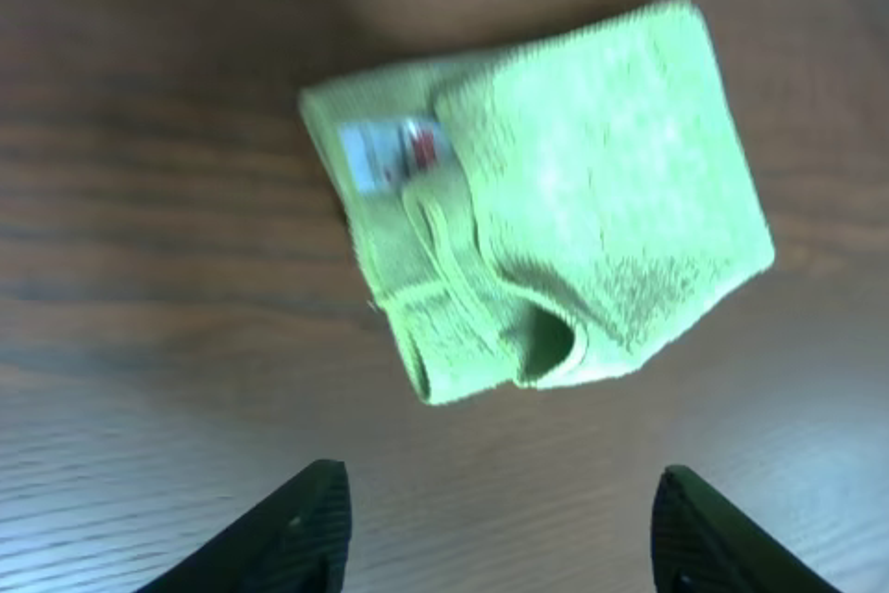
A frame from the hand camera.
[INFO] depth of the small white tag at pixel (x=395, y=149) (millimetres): 180
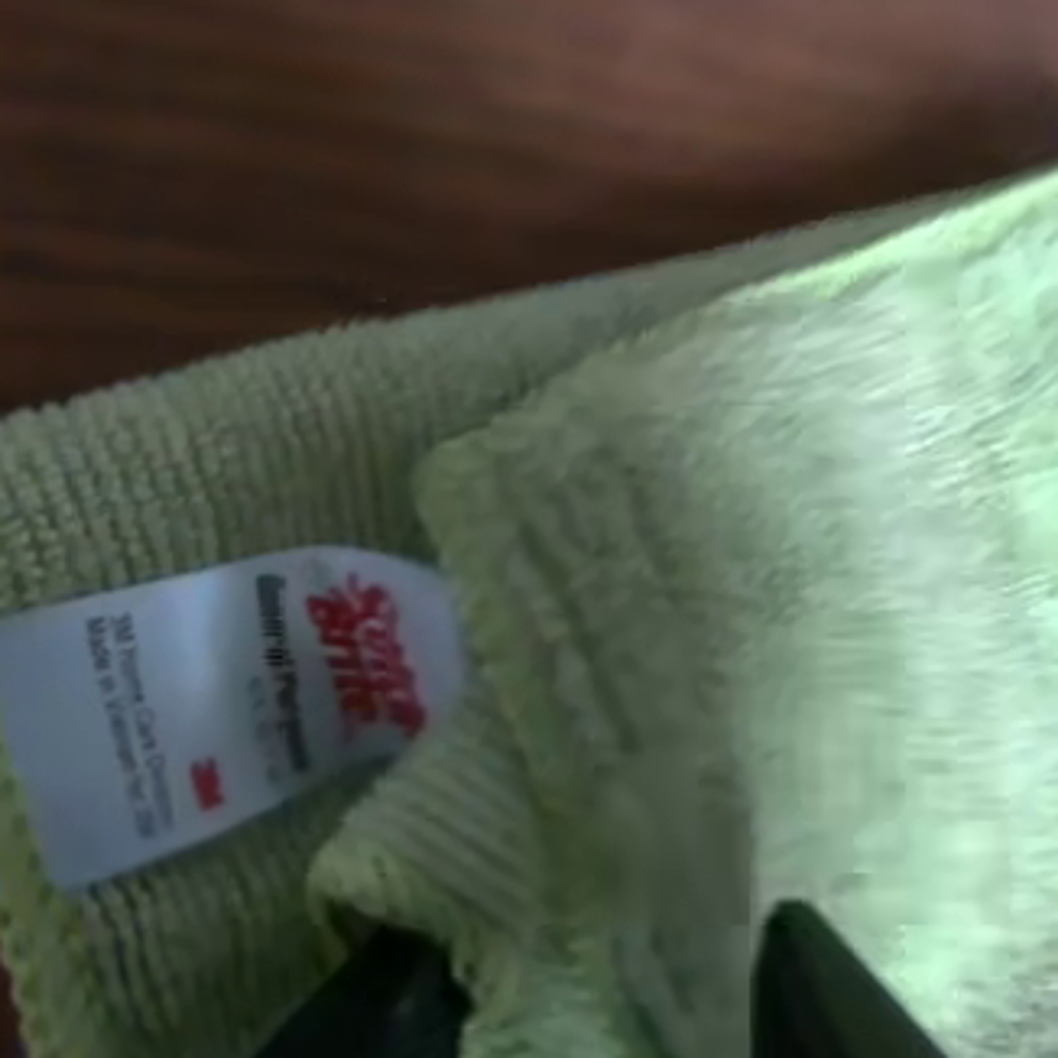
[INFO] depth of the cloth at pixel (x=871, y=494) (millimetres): 113
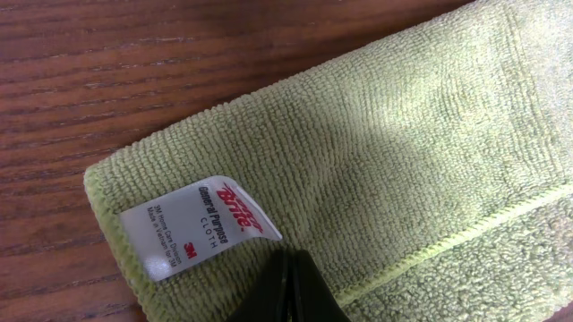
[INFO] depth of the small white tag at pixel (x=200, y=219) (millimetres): 88
